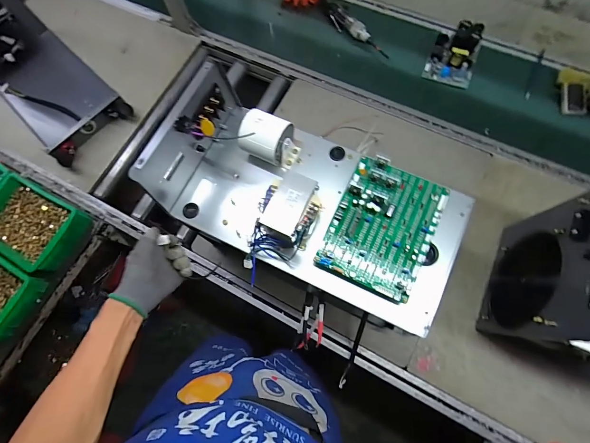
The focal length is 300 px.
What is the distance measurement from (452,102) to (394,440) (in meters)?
1.275

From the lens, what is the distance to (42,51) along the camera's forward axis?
1017mm

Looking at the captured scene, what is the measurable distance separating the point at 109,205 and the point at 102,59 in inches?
21.16

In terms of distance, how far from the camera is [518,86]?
0.835 meters

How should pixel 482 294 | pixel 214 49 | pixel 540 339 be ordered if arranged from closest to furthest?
pixel 540 339, pixel 482 294, pixel 214 49

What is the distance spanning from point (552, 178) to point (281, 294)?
0.722 m

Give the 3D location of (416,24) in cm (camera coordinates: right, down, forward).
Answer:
(36.3, -58.6, 90.7)

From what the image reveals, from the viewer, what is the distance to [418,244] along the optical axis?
49.4cm

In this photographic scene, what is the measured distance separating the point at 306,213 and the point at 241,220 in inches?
6.86

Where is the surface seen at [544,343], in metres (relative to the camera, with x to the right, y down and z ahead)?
(0.458, 0.224, 0.560)

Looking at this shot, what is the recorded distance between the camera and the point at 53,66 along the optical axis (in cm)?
100.2

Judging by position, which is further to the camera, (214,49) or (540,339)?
(214,49)

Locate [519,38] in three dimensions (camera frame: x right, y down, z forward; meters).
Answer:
(0.634, -0.518, 0.861)

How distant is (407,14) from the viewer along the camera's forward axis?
94.8cm

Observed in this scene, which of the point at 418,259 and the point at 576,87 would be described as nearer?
the point at 418,259

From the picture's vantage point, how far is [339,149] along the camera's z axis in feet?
1.888

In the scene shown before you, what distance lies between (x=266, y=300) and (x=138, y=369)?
1032mm

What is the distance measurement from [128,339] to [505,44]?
1146mm

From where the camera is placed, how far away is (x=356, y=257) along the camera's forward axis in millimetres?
496

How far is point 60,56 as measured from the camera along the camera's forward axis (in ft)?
3.325

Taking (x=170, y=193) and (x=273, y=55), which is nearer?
(x=170, y=193)

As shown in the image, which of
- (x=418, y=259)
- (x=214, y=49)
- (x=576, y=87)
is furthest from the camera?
(x=214, y=49)

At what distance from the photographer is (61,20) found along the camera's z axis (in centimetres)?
102.9
